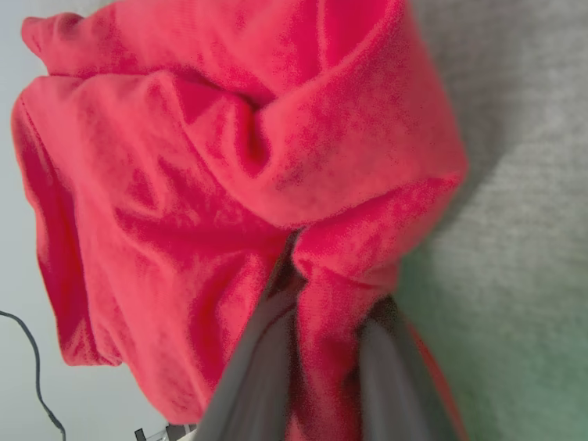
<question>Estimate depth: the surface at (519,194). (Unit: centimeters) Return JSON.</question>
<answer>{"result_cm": 6}</answer>
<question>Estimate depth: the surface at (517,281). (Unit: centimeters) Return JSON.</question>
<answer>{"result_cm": 7}</answer>
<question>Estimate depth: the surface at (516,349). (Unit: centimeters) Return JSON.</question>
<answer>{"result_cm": 7}</answer>
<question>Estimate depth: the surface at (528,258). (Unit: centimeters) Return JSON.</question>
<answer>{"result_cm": 6}</answer>
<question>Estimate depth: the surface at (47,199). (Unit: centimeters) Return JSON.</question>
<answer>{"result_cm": 19}</answer>
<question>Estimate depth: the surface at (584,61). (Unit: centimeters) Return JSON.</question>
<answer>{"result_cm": 5}</answer>
